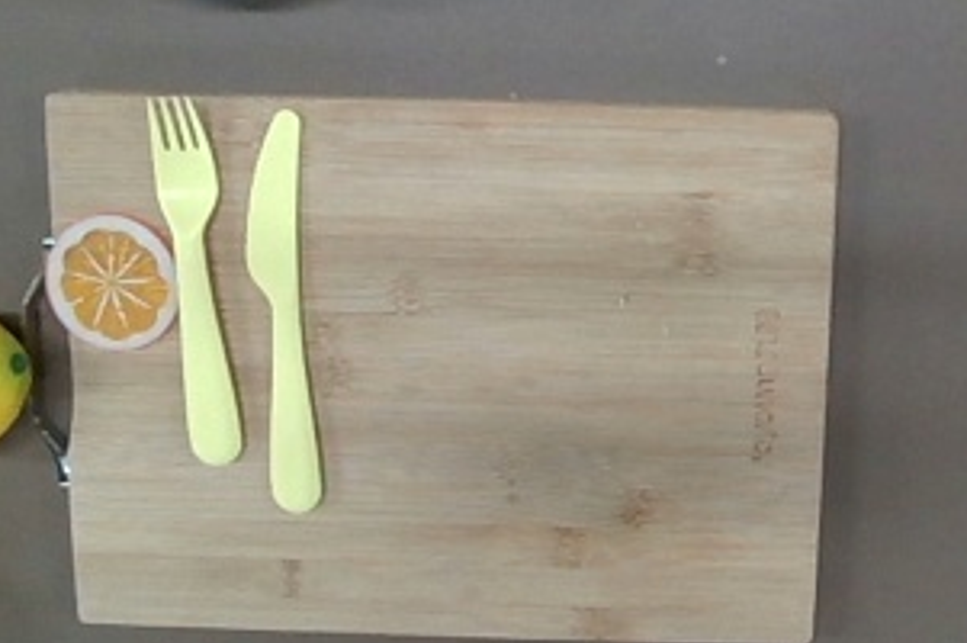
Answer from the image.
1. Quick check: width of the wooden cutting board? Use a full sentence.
The true width of the wooden cutting board is 32.6 cm.
